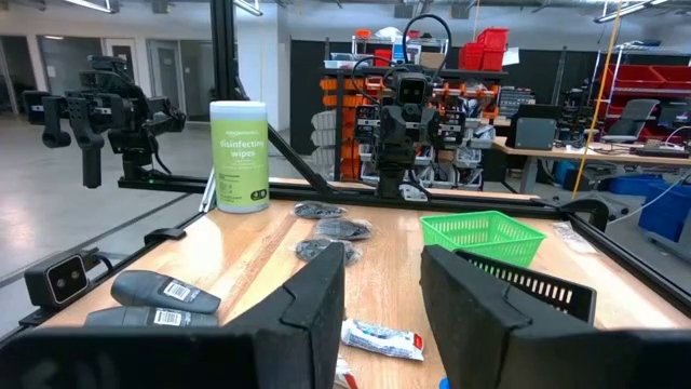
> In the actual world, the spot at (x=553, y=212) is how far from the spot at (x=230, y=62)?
roughly 725 mm
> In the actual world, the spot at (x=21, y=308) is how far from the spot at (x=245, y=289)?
roughly 1890 mm
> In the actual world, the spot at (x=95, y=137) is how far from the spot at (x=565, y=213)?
roughly 917 mm
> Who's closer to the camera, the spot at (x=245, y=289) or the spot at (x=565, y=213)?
the spot at (x=245, y=289)
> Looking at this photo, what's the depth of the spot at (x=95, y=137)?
roughly 627 mm
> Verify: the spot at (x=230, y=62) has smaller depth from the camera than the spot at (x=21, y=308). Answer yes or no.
yes
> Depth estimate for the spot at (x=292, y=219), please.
roughly 663 mm
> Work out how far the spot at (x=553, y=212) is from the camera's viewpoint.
roughly 716 mm
